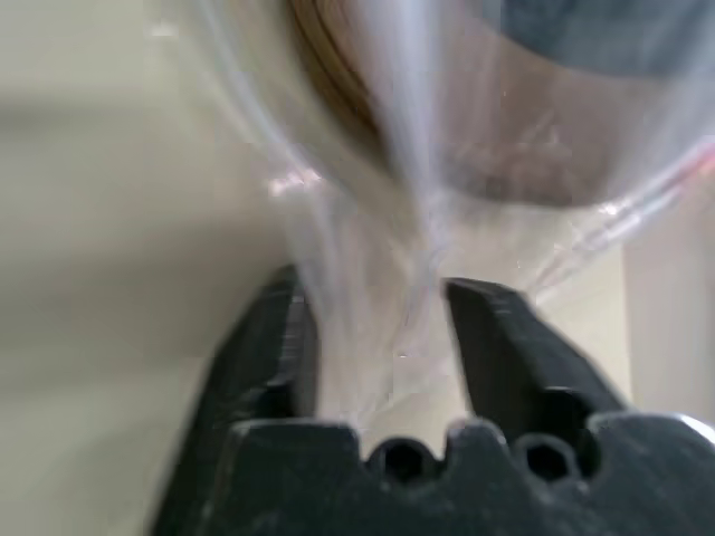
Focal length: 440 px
1. Need to know the nearer one: the spot at (578, 372) or the spot at (461, 359).
the spot at (578, 372)
2. Estimate depth: the spot at (531, 361). No need to be exact. Spell it out.
seven centimetres
3. distance from the spot at (537, 381) to the spot at (461, 359)? No need to be exact. Spell it out.
three centimetres
4. Give me the depth of the spot at (537, 381). No need to be exact. Spell it out.
seven centimetres
5. Compute the depth of the spot at (221, 441) in camera coordinates. No need to be exact. Spell it out.
six centimetres
6. What distance is the spot at (469, 500) from the camera at? No need to be exact. Spell it out.
five centimetres
7. What's the distance from my viewpoint to the spot at (628, 453)? No need to be exact. Spell it out.
five centimetres
